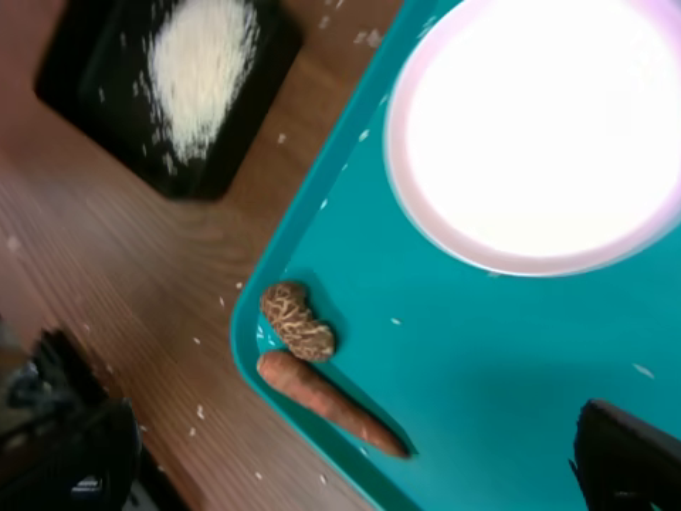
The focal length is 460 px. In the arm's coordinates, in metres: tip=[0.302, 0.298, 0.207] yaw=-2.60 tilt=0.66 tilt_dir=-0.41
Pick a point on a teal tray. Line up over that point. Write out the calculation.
Teal tray: pixel (508, 347)
Where the gripper would land: (494, 338)
Offset right in the picture: about 0.009 m
Offset up in the picture: about -0.005 m
Picture right, in the arm's axes = (cos(yaw), sin(yaw)) = (cos(-2.60), sin(-2.60)) = (-0.857, -0.516)
Picture up, in the arm's axes = (-sin(yaw), cos(yaw)) = (0.516, -0.857)
Move = offset right * picture right + offset up * picture up = 0.009 * (-0.857, -0.516) + (-0.005) * (0.516, -0.857) = (-0.010, 0.000) m
Goal = tip + move = (0.302, 0.298) + (-0.010, 0.000) = (0.292, 0.298) m
Length of the move = sqrt((-0.010)^2 + 0.000^2) = 0.010 m
Lined up to begin with (within 0.02 m)? 0.010 < 0.02, so yes
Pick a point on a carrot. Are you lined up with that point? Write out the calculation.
Carrot: pixel (291, 376)
Where the gripper would land: (494, 338)
Offset right in the picture: about -0.137 m
Offset up in the picture: about -0.032 m
Picture right, in the arm's axes = (cos(yaw), sin(yaw)) = (cos(-2.60), sin(-2.60)) = (-0.857, -0.516)
Picture up, in the arm's axes = (-sin(yaw), cos(yaw)) = (0.516, -0.857)
Move = offset right * picture right + offset up * picture up = -0.137 * (-0.857, -0.516) + (-0.032) * (0.516, -0.857) = (0.101, 0.098) m
Goal = tip + move = (0.302, 0.298) + (0.101, 0.098) = (0.403, 0.396) m
Length of the move = sqrt(0.101^2 + 0.098^2) = 0.141 m
Lined up (within 0.02 m)? 0.141 >= 0.02, so no
